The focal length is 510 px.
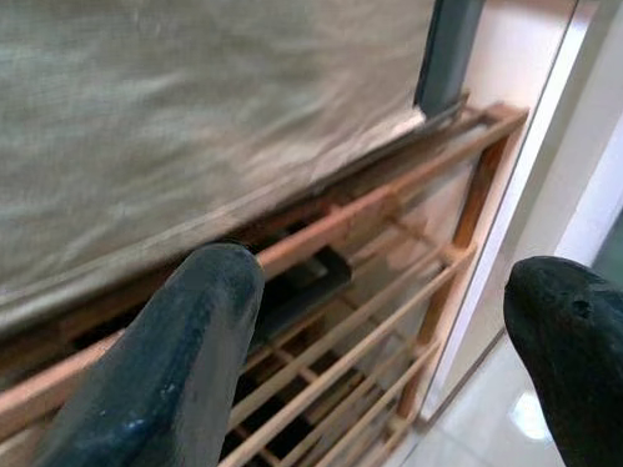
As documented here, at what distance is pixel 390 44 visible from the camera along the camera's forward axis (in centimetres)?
30.7

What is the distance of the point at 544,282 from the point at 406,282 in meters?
0.53

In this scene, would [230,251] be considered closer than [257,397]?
Yes

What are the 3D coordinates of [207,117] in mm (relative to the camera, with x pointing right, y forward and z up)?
(-46, 224, 51)

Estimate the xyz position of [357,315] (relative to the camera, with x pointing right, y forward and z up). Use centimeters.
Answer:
(4.9, 51.3, -8.5)

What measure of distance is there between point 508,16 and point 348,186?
0.30m

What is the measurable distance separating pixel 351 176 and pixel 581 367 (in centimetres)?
30.1

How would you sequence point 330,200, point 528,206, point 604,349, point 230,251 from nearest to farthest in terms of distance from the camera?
point 604,349, point 230,251, point 330,200, point 528,206

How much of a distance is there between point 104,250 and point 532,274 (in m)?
0.18

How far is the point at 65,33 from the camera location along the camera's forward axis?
0.546ft

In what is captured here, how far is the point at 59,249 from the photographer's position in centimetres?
20.1

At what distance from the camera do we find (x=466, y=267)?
0.66 m

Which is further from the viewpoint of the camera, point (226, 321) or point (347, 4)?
point (347, 4)

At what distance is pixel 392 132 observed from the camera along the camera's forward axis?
354mm

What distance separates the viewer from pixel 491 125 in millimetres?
512

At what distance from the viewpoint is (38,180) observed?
0.18 m

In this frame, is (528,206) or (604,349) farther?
(528,206)

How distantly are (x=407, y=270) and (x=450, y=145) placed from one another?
196 mm

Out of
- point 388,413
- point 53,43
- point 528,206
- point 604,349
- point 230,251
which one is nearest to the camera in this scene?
point 604,349

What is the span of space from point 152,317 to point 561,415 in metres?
0.07

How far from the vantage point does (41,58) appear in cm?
16.5

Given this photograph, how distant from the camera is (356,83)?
297 mm

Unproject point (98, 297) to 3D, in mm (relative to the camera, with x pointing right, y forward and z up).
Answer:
(-99, 240, -30)
